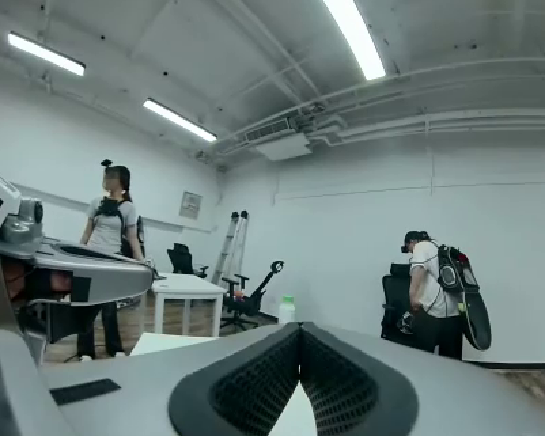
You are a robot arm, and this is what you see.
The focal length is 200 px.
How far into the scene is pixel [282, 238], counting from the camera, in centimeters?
354.1 cm
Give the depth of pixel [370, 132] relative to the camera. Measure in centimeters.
243.0 cm
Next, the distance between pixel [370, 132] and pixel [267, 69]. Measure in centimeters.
158.9 cm
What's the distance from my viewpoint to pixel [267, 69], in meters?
2.329 m
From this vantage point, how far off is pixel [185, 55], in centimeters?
234.0 cm
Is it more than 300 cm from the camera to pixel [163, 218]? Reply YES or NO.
YES
